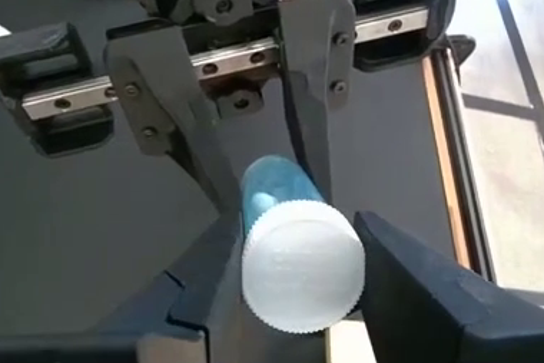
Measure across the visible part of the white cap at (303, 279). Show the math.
True size ≈ 2.8 cm
Edge pixels: (303, 201), (303, 332)
Size in the image = 332 - 201 = 131 px
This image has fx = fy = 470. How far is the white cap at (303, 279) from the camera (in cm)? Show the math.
Depth = focal length · true size / size in the image = 470 · 2.8 / 131 = 10.0 cm
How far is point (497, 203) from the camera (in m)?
1.695
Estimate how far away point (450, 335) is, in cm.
6.2
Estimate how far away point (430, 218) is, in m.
0.587
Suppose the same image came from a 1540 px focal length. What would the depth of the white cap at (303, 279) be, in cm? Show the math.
Depth = focal length · true size / size in the image = 1540 · 2.8 / 131 = 32.9 cm
